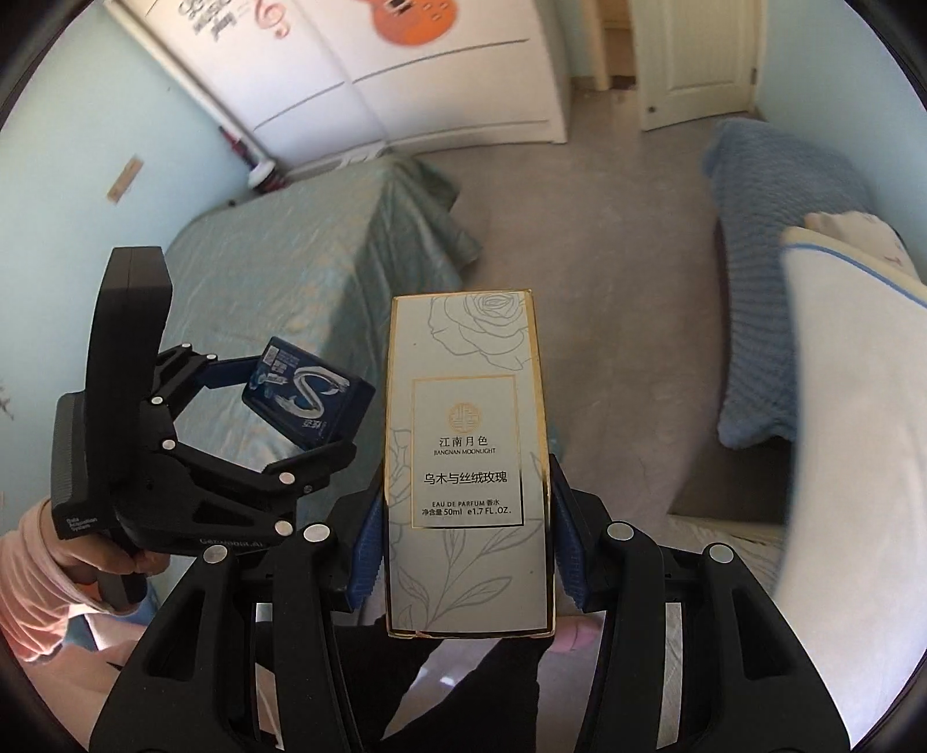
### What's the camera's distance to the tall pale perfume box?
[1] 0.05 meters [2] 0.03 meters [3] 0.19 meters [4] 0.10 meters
4

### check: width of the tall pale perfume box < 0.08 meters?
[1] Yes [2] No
1

